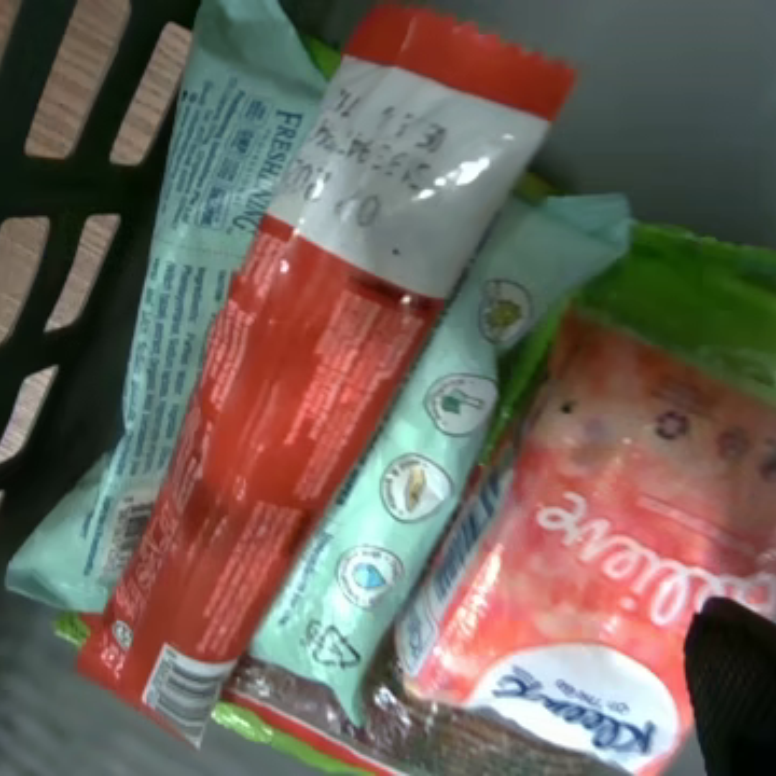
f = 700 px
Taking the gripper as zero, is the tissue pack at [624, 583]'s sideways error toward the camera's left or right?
right

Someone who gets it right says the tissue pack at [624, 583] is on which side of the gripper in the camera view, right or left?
right

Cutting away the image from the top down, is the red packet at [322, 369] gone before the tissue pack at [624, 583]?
yes

